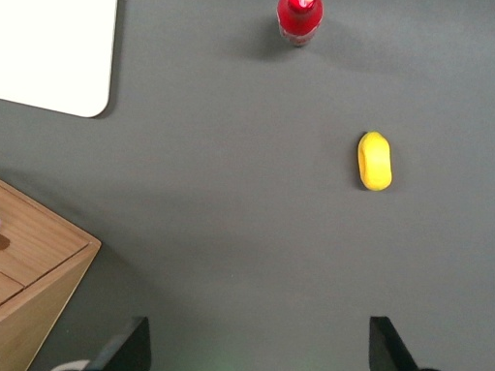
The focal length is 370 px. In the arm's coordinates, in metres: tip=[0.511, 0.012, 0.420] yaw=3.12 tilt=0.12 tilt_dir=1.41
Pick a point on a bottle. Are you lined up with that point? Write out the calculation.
Bottle: pixel (300, 9)
Going straight down, the gripper lands at: (277, 161)
Offset right in the picture ~ 0.029 m
Offset up in the picture ~ 0.174 m
Picture right, in the arm's axes = (cos(yaw), sin(yaw)) = (cos(3.12), sin(3.12)) = (-1.000, 0.022)
Picture up, in the arm's axes = (-sin(yaw), cos(yaw)) = (-0.022, -1.000)
Move = offset right * picture right + offset up * picture up = 0.029 * (-1.000, 0.022) + 0.174 * (-0.022, -1.000) = (-0.033, -0.173) m
Target = tip + move = (0.511, 0.012) + (-0.033, -0.173) = (0.478, -0.161) m
Distance to move = sqrt((-0.033)**2 + (-0.173)**2) = 0.176 m
Lined up (within 0.02 m)? 0.176 >= 0.02, so no
